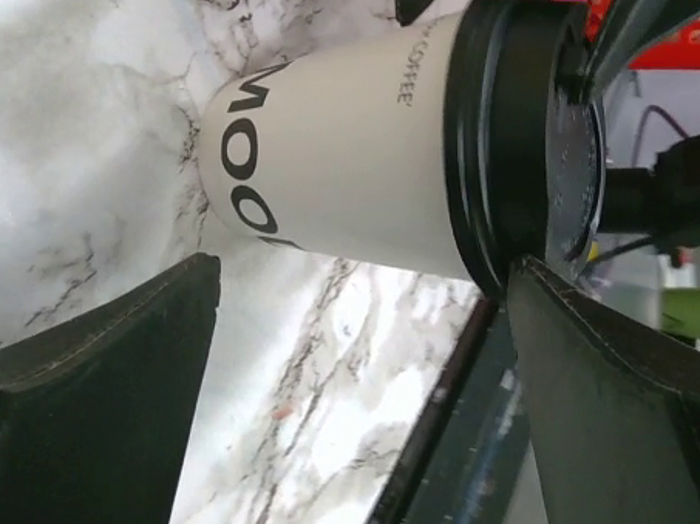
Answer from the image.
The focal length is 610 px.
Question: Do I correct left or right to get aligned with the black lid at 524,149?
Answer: right

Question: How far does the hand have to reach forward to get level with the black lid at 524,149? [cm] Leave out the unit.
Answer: 1.4

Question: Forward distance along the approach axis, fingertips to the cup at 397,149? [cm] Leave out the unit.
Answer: 2.4

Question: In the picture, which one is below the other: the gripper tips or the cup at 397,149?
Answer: The gripper tips.

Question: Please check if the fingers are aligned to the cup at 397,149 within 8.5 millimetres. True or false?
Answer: False.

